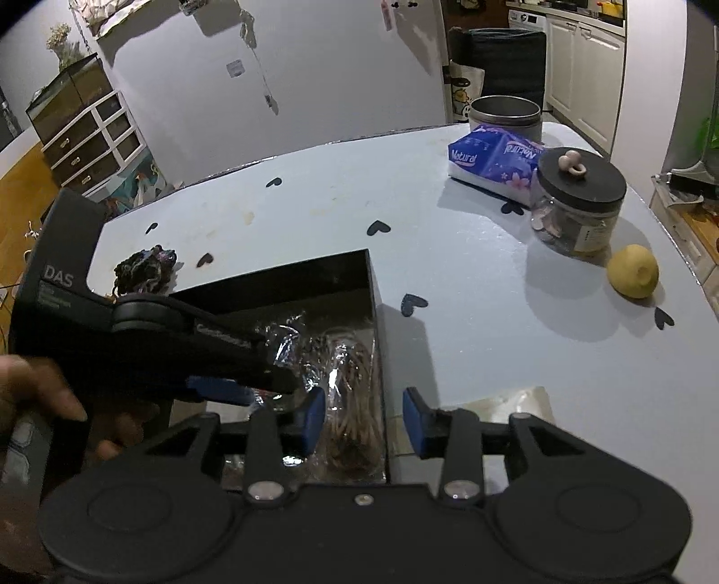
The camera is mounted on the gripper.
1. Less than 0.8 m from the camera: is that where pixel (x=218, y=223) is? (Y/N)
Y
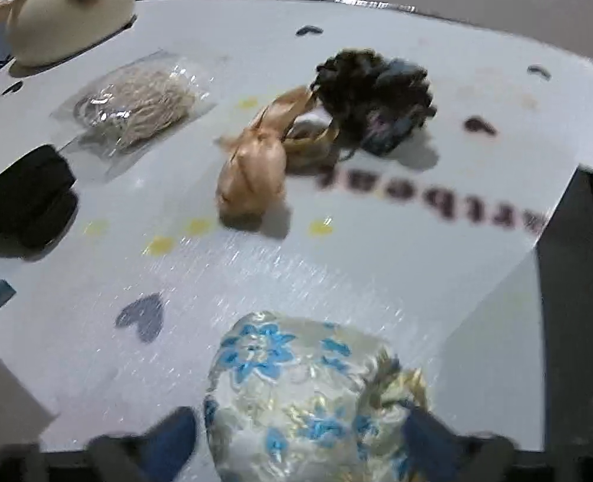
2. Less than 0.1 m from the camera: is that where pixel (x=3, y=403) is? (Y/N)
N
